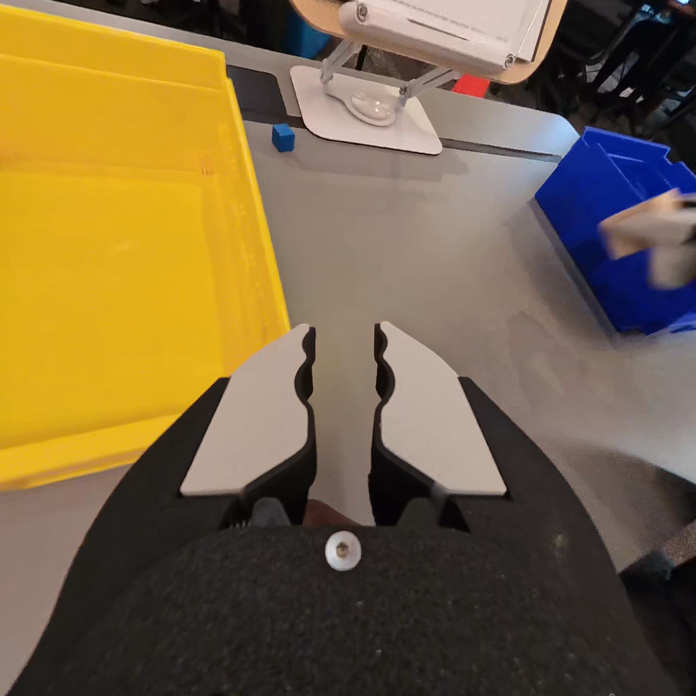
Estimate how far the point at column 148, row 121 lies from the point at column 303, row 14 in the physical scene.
17.4 cm
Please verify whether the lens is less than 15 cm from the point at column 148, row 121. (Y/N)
N
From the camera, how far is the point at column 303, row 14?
27.1 cm
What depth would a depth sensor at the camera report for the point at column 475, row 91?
160.2 cm
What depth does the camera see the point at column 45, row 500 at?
17.6 cm
